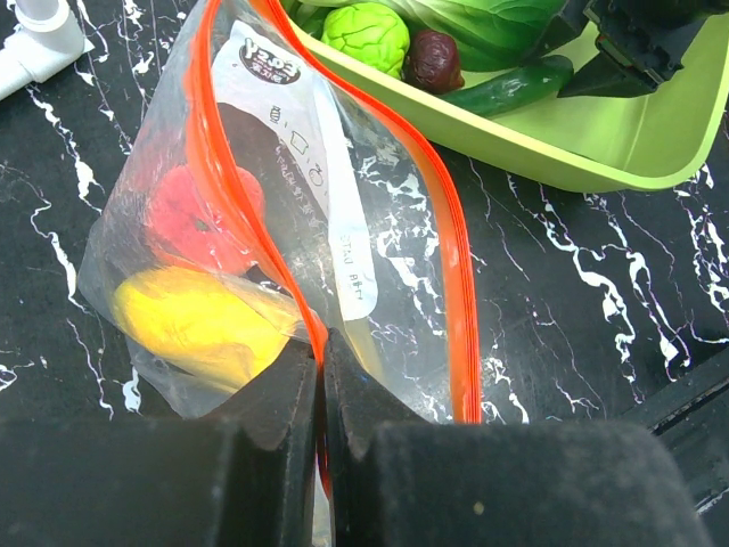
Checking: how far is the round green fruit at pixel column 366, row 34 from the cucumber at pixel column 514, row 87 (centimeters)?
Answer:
About 13.7 centimeters.
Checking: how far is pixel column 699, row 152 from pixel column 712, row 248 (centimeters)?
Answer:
About 12.9 centimeters.
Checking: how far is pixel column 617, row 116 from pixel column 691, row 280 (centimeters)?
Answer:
About 15.9 centimeters.
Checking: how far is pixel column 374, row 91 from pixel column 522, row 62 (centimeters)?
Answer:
About 15.8 centimeters.
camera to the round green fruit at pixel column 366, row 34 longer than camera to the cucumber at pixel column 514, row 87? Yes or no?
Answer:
No.
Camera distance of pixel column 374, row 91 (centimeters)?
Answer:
About 34.0 centimeters.
